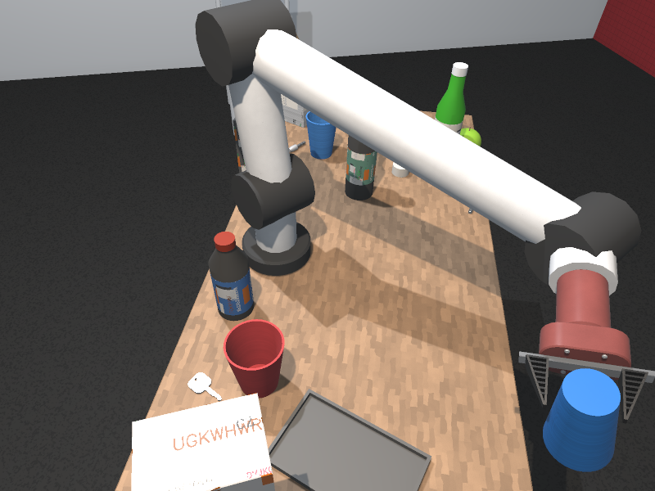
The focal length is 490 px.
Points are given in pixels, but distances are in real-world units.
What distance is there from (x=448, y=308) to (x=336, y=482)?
343 millimetres

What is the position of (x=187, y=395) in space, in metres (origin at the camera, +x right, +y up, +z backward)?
(-0.201, -0.215, -0.694)

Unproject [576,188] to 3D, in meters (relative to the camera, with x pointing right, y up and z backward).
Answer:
(1.291, 0.295, -2.514)

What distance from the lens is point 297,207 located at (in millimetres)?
800

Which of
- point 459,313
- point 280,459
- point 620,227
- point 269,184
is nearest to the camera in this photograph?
point 620,227

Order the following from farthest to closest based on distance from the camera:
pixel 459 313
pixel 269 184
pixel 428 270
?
pixel 428 270
pixel 459 313
pixel 269 184

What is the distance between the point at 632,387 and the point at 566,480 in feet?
3.991

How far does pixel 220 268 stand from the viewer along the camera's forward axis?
712 millimetres

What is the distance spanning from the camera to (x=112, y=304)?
189.6 centimetres

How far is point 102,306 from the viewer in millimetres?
1889

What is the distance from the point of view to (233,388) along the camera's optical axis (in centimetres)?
70.4

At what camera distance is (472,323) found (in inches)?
31.41

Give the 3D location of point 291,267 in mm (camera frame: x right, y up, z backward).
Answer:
(-64, -38, -853)

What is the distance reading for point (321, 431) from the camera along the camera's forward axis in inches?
25.87

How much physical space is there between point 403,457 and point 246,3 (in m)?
0.630

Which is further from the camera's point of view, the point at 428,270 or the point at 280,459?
the point at 428,270

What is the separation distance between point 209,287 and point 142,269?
1.324 metres

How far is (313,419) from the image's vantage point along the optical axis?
0.669 meters

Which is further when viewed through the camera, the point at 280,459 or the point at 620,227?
the point at 280,459

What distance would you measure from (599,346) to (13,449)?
65.80 inches

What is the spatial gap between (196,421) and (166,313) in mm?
1583

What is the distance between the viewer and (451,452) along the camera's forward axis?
2.111 feet

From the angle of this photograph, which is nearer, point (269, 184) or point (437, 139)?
point (437, 139)
